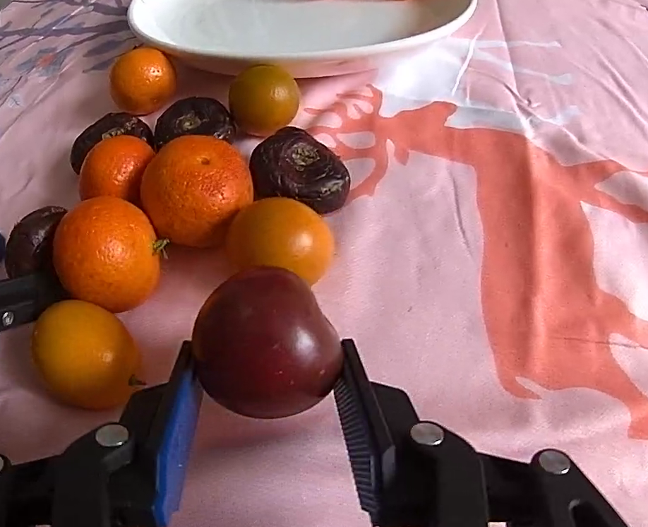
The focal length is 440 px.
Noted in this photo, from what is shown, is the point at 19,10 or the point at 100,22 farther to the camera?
the point at 19,10

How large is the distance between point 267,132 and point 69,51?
23.4 cm

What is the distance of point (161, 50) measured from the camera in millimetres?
218

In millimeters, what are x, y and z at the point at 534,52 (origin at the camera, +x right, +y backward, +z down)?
(154, -257, -145)

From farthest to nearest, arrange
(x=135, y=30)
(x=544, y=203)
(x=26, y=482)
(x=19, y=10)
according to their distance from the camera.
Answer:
(x=19, y=10)
(x=135, y=30)
(x=544, y=203)
(x=26, y=482)

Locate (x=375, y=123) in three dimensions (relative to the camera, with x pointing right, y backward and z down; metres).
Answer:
(0.028, -0.219, -0.073)

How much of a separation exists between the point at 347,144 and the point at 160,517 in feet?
0.612

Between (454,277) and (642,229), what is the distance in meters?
0.108

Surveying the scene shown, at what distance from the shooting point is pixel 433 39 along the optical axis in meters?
0.212

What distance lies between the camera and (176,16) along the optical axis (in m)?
0.284

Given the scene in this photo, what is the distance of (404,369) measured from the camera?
14.8 centimetres

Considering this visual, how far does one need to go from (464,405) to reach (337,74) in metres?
0.179

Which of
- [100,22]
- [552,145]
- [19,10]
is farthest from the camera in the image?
[19,10]

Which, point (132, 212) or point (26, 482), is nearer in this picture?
point (26, 482)

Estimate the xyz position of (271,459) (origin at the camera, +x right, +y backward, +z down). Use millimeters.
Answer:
(-15, -126, 62)

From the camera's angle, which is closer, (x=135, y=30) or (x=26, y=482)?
(x=26, y=482)

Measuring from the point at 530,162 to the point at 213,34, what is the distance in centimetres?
22.7

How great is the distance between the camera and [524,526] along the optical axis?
65 millimetres

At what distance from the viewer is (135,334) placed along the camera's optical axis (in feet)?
0.509

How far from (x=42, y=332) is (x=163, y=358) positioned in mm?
46

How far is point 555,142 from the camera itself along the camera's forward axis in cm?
20.7

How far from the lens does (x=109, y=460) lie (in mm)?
66

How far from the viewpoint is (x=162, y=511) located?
62 millimetres
